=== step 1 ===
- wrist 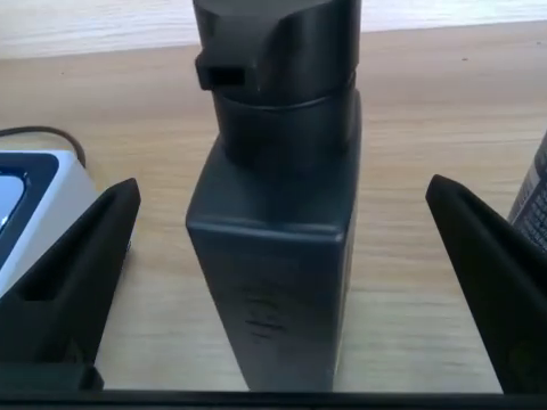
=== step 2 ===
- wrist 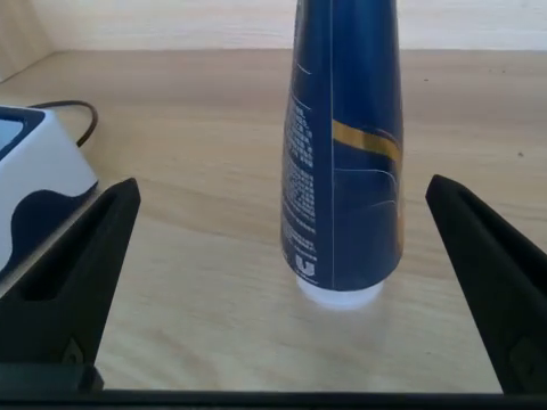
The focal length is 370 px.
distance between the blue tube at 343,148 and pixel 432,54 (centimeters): 32.3
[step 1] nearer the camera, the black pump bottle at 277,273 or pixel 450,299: black pump bottle at 277,273
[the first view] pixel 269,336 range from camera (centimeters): 10.5
